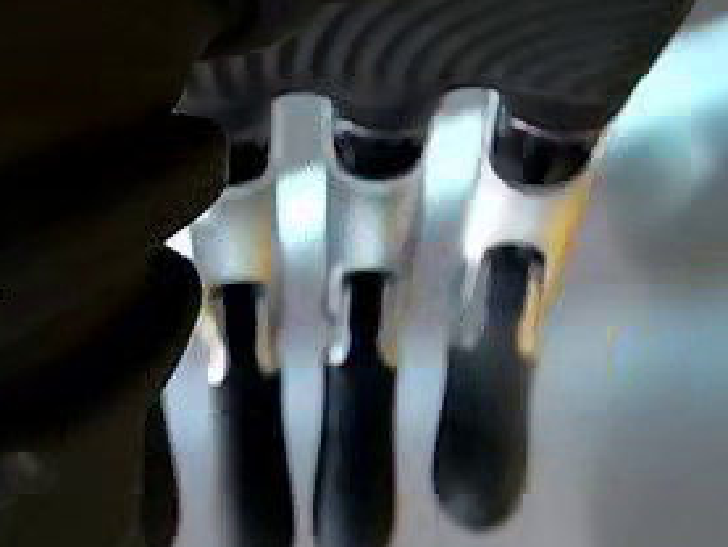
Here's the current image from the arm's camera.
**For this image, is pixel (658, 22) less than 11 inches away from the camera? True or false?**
True

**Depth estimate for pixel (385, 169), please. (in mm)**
Approx. 152 millimetres

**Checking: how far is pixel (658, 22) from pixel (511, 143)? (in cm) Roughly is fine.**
Approx. 4 centimetres

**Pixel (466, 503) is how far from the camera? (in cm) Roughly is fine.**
Approx. 17 centimetres

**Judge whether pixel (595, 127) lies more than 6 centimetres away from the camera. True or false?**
True

